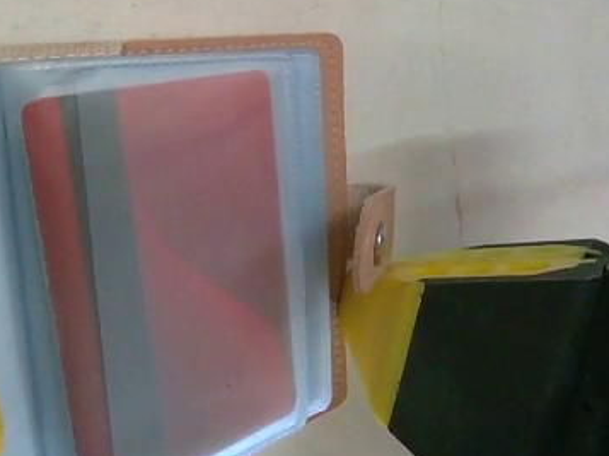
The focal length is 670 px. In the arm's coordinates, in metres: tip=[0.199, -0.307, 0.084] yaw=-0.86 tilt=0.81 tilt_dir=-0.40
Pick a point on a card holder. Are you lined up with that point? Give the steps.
Card holder: at (108, 229)
Spot straight below the gripper: (146, 306)
Error right in the picture: about -0.008 m
Error up in the picture: about 0.017 m
Picture right, in the arm's axes = (cos(yaw), sin(yaw)) = (cos(-0.86), sin(-0.86)) = (0.652, -0.758)
Picture up, in the arm's axes = (-sin(yaw), cos(yaw)) = (0.758, 0.652)
Move = error right * picture right + error up * picture up = -0.008 * (0.652, -0.758) + 0.017 * (0.758, 0.652) = (0.008, 0.017) m
Target = tip + move = (0.199, -0.307) + (0.008, 0.017) = (0.207, -0.290) m
Distance to move = sqrt(0.008^2 + 0.017^2) = 0.019 m
Lined up (within 0.02 m)? 0.019 < 0.02, so yes
